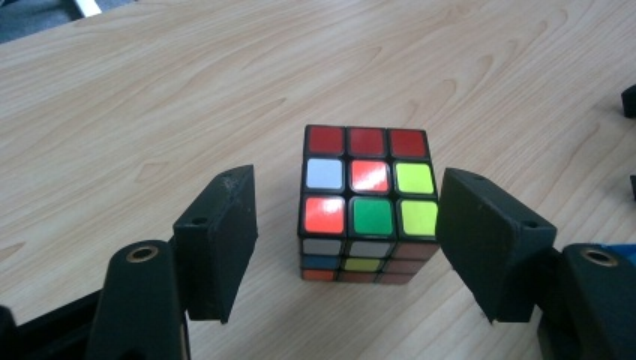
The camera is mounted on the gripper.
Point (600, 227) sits 18.7cm from the camera.
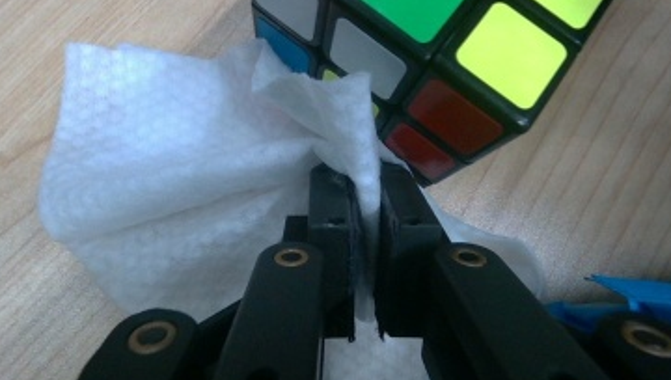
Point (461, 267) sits 6.2cm from the camera.
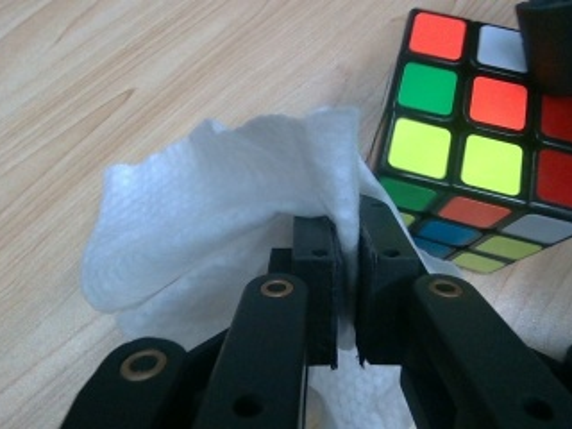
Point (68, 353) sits 13.7cm from the camera.
